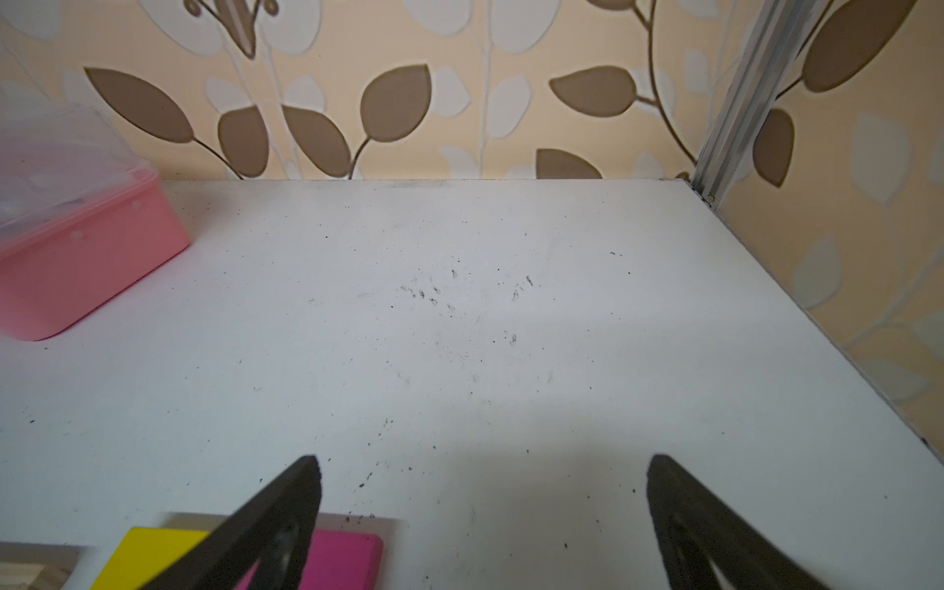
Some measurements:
how far in front of the tool tip is the magenta bar block at (x=347, y=559), along the approach
Use centimetres. Format: JSON
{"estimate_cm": 2.2}
With 1 cm more along my pointing direction, would I still be short of the yellow block at (x=148, y=554)? Format: JSON
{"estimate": true}
how much to nudge the hand left or right for the magenta bar block at (x=347, y=559)
Use centimetres. Format: JSON Use signs: + is left.
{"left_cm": 6.2}
Report the horizontal and vertical correction that brings the gripper in line with the yellow block at (x=148, y=554). Use centimetres. Format: JSON Count left and up as positive.
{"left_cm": 15.7, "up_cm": -8.6}
